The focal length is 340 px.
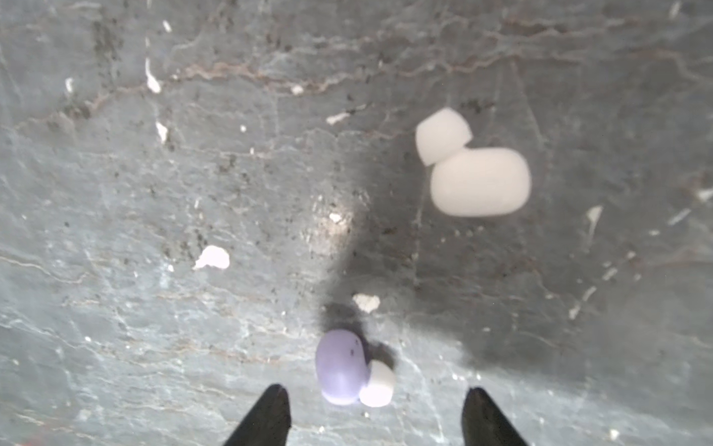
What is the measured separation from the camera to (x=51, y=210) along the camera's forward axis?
12.5cm

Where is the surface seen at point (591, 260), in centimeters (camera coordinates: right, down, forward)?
(6.0, 0.9, 8.3)

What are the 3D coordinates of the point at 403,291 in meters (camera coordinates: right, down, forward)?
(0.014, 0.019, 0.101)

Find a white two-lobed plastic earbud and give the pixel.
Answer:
[477,180]

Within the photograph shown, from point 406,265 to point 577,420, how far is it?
71 millimetres

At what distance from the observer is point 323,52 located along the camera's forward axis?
81 mm

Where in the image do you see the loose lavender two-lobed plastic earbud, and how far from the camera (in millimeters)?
(340,366), 100 millimeters

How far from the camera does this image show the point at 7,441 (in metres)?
0.203

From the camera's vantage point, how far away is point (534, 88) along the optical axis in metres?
0.072

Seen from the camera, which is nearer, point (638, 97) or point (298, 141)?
point (638, 97)

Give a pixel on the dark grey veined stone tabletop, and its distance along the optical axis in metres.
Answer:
[123, 219], 0.118 metres

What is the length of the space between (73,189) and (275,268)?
7.2 cm

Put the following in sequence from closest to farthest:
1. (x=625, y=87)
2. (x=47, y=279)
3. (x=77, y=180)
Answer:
(x=625, y=87) < (x=77, y=180) < (x=47, y=279)

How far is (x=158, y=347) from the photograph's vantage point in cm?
13.9

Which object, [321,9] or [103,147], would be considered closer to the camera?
[321,9]

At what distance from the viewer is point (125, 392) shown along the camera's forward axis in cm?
15.6

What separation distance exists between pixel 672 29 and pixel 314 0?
2.94 inches

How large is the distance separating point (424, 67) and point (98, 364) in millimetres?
170

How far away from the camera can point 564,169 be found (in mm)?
77

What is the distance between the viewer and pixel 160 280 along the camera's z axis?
4.90 inches
